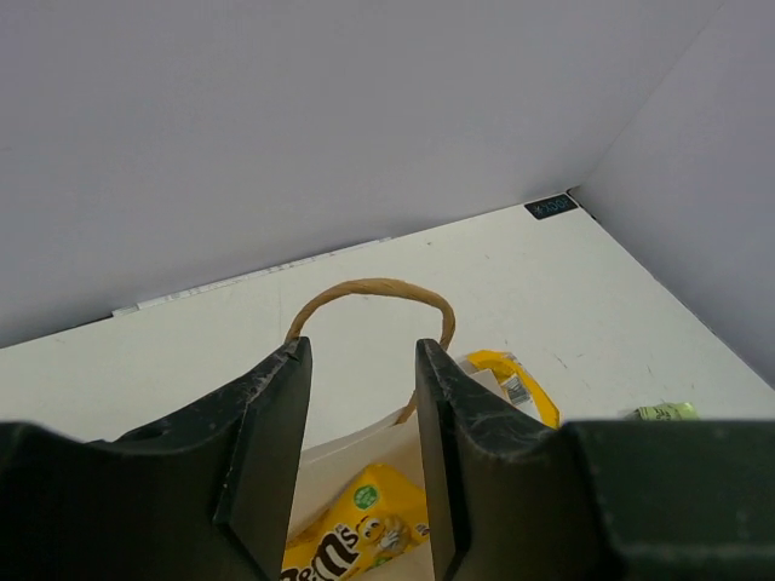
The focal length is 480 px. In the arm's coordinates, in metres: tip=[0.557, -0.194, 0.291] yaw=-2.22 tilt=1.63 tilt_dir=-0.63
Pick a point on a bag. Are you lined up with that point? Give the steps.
Bag: pixel (329, 465)
Going straight down, the gripper lands at: (304, 474)
Gap right in the picture ≈ 0.012 m
Gap up in the picture ≈ 0.006 m
Picture right, in the arm's axes = (cos(yaw), sin(yaw)) = (cos(-2.22), sin(-2.22)) = (-0.605, -0.797)
Picture up, in the arm's axes = (-sin(yaw), cos(yaw)) = (0.797, -0.605)
Move = gap right · picture right + gap up · picture up = 0.012 · (-0.605, -0.797) + 0.006 · (0.797, -0.605) = (-0.002, -0.013) m
Target = tip + move = (0.557, -0.194) + (-0.002, -0.013) = (0.555, -0.207) m
Length of the move = √((-0.002)² + (-0.013)²) = 0.013 m
Lined up (within 0.02 m)? 0.013 < 0.02, so yes
